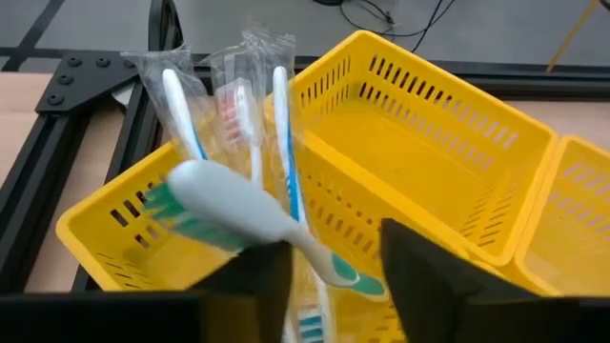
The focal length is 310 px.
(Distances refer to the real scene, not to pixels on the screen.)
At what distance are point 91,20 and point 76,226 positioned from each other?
6.774 ft

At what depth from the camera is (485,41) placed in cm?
189.4

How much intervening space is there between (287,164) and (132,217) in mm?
86

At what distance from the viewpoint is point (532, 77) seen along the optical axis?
28.3 cm

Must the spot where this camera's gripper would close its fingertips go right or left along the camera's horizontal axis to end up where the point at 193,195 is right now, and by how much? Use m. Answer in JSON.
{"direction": "left", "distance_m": 0.035}

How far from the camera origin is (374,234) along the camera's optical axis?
174 mm

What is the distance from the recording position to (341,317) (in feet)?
0.570

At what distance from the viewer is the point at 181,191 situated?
0.067 m

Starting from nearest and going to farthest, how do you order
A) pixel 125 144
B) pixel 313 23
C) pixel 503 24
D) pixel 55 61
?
pixel 125 144 → pixel 55 61 → pixel 313 23 → pixel 503 24

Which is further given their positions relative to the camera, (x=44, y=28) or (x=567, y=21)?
(x=567, y=21)

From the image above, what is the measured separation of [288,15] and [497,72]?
181.7cm

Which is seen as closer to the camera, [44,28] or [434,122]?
[434,122]

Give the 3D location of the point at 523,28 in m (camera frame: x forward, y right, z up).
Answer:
(2.014, 1.426, 0.966)

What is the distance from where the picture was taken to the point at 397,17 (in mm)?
1943

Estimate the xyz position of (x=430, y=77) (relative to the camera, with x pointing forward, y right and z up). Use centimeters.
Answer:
(21.9, 8.8, 6.9)

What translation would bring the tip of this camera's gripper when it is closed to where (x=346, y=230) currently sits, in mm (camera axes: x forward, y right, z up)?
(79, 14, -15)

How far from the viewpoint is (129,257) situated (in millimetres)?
167

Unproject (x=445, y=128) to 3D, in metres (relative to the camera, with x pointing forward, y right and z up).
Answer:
(0.231, 0.104, 0.035)

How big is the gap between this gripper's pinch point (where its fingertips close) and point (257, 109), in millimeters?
77

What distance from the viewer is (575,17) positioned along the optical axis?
214.0 cm

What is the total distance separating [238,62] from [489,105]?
0.164m

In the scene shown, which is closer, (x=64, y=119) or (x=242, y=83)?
(x=242, y=83)

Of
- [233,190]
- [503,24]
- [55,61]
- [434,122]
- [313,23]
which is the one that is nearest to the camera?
[233,190]

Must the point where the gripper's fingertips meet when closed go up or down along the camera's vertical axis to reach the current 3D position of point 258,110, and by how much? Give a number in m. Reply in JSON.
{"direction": "up", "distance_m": 0.051}

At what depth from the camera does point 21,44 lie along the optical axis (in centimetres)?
152.9

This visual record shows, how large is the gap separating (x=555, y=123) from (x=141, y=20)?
2.009 m

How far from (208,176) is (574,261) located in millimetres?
251
